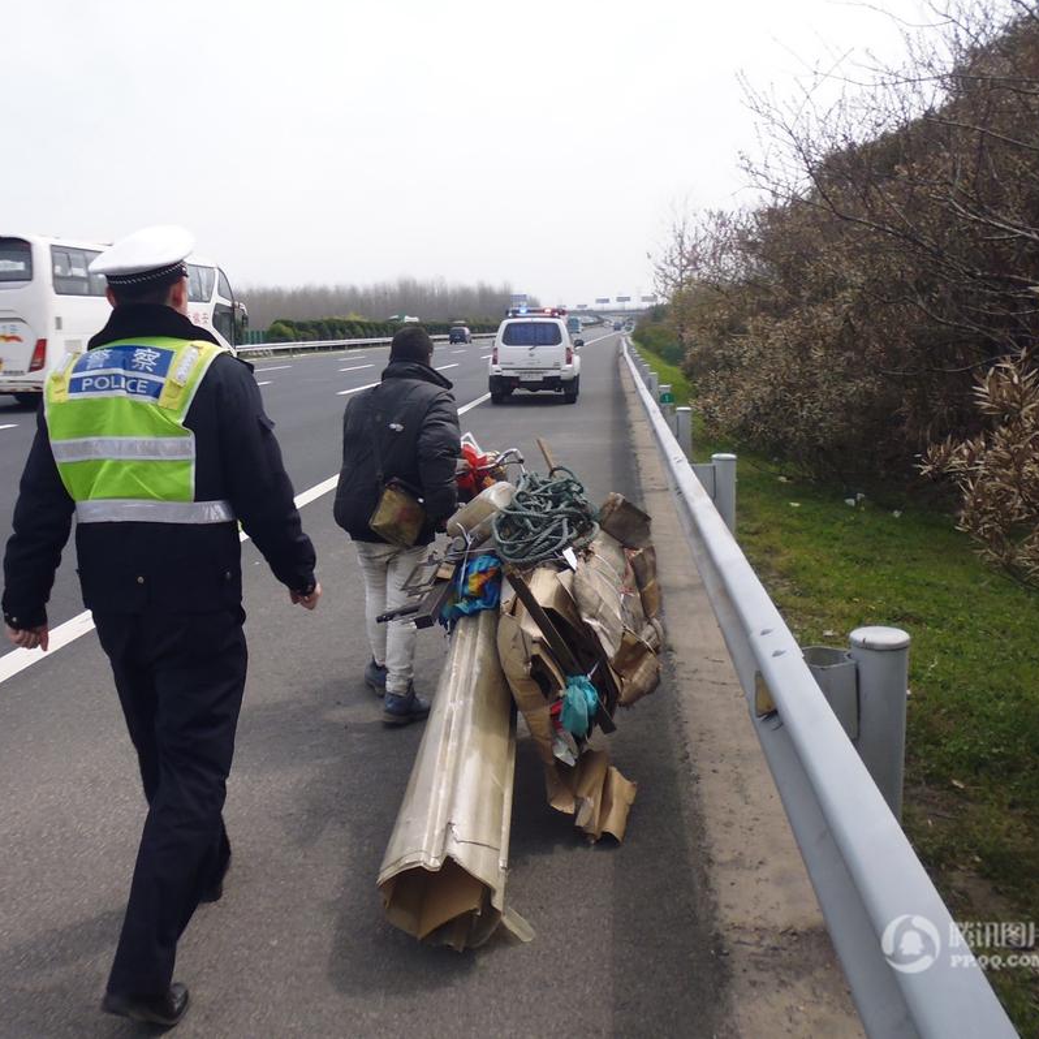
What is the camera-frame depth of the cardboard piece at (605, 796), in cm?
374.6
